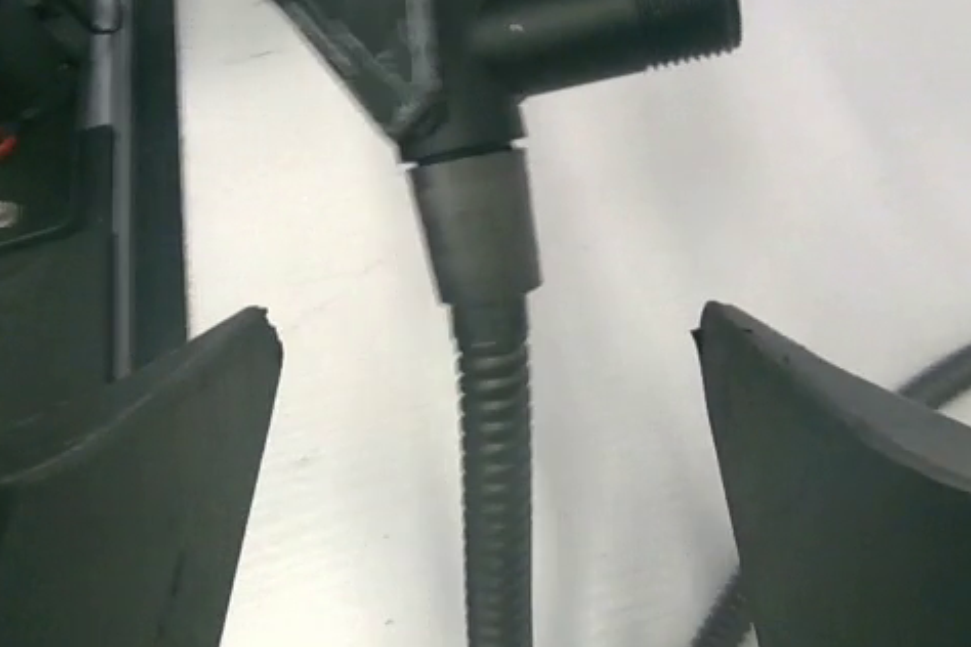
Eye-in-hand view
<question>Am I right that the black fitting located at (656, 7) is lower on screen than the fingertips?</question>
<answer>no</answer>
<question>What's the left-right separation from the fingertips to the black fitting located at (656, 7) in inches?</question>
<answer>right: 1.1 inches</answer>
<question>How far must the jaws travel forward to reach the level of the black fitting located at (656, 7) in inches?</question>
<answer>about 1.3 inches</answer>
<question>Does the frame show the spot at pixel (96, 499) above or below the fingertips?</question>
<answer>below</answer>
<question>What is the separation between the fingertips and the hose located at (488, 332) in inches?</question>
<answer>about 0.2 inches</answer>
